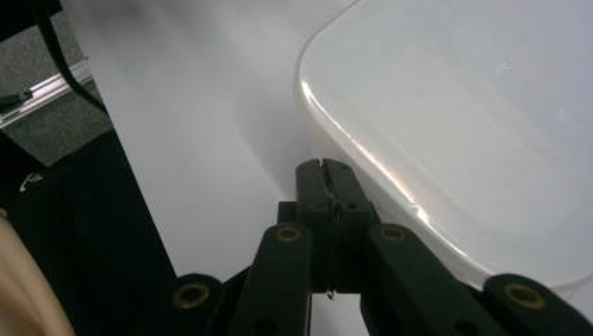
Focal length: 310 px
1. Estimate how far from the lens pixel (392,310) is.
6.1 centimetres
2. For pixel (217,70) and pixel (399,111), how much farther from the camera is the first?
2.5 centimetres
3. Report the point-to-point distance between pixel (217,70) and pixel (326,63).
7.1 centimetres
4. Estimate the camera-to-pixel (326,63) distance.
16.4 centimetres
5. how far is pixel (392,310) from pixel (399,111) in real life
12.5 centimetres
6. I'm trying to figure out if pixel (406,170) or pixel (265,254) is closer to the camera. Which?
Pixel (265,254)
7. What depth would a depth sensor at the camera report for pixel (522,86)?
17.0 centimetres
